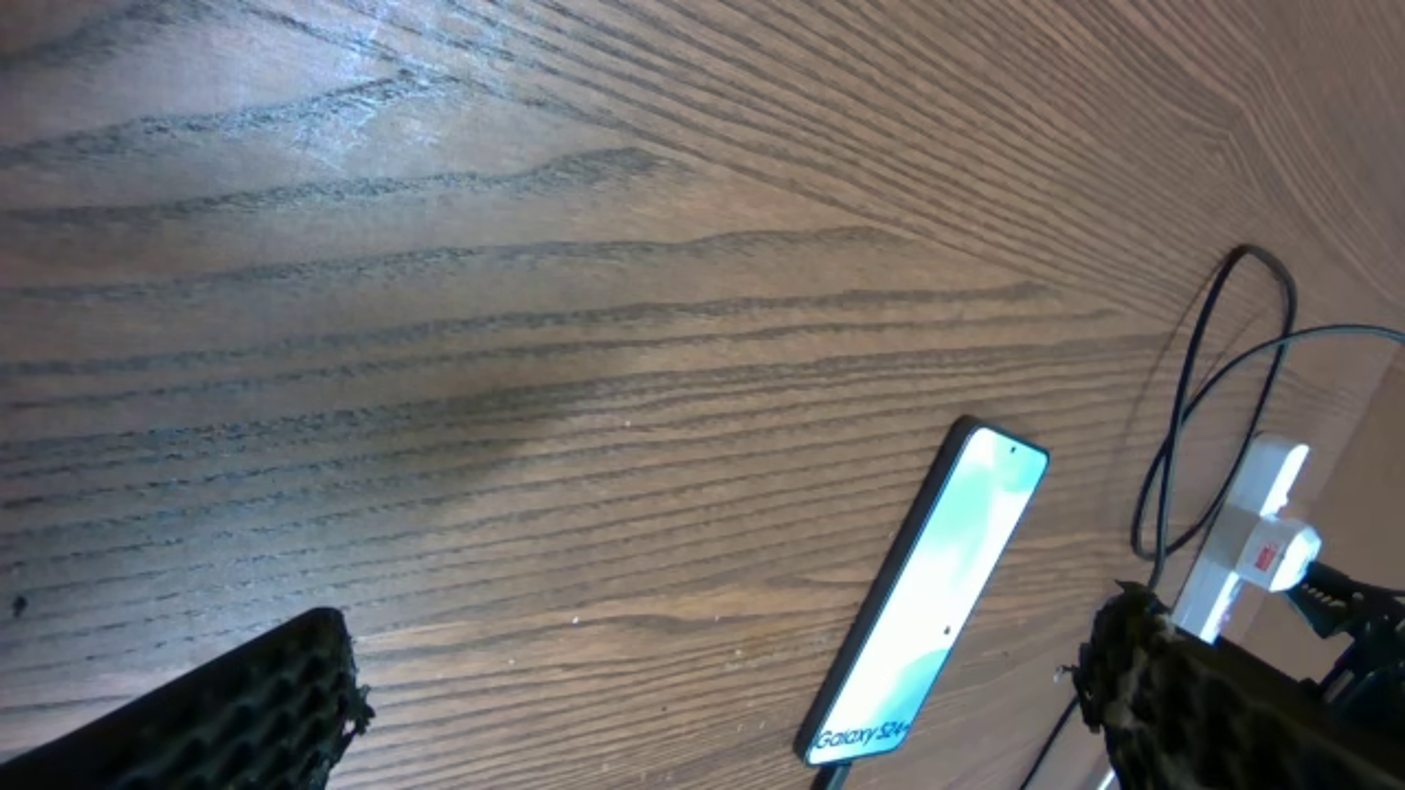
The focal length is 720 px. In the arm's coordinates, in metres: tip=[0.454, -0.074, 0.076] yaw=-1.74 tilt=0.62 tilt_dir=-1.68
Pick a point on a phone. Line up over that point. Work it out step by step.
Phone: pixel (934, 582)
Where the gripper would land: (480, 421)
Gap right in the image ≈ 0.172 m
Gap up in the image ≈ -0.119 m
Image right, in the arm's axes = (cos(yaw), sin(yaw)) = (cos(-1.74), sin(-1.74)) = (-0.168, -0.986)
Image up, in the arm's axes = (-sin(yaw), cos(yaw)) = (0.986, -0.168)
Move = gap right × image right + gap up × image up = 0.172 × (-0.168, -0.986) + (-0.119) × (0.986, -0.168) = (-0.146, -0.150) m
Goal = tip + move = (0.454, -0.074) + (-0.146, -0.150) = (0.308, -0.224) m
Distance to move = √((-0.146)² + (-0.150)²) = 0.209 m
Lined up before moving (within 0.02 m)? 0.209 ≥ 0.02, so no
